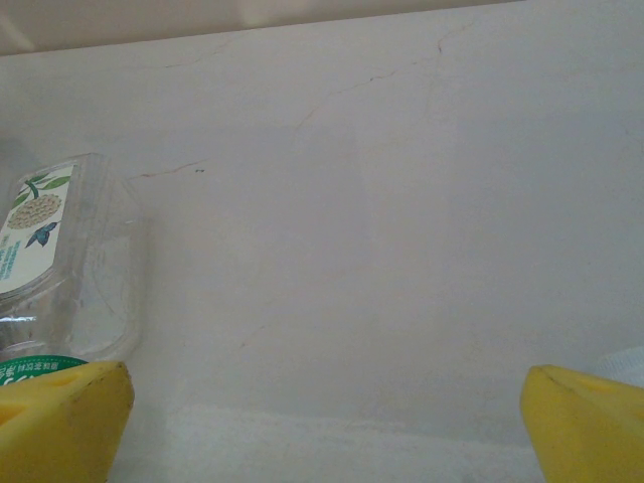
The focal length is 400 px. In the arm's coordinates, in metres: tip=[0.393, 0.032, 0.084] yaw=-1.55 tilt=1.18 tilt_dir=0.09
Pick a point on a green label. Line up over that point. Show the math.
Green label: at (32, 366)
Spot straight below the gripper: (354, 453)
Gap right in the picture ≈ -0.112 m
Gap up in the picture ≈ 0.020 m
Picture right, in the arm's axes = (cos(yaw), sin(yaw)) = (cos(-1.55), sin(-1.55)) = (0.021, -1.000)
Picture up, in the arm's axes = (-sin(yaw), cos(yaw)) = (1.000, 0.021)
Move = gap right · picture right + gap up · picture up = -0.112 · (0.021, -1.000) + 0.020 · (1.000, 0.021) = (0.018, 0.112) m
Target = tip + move = (0.393, 0.032) + (0.018, 0.112) = (0.411, 0.144) m
Length of the move = √(0.018² + 0.112²) = 0.113 m
Already lined up (within 0.02 m)? 0.113 ≥ 0.02, so no
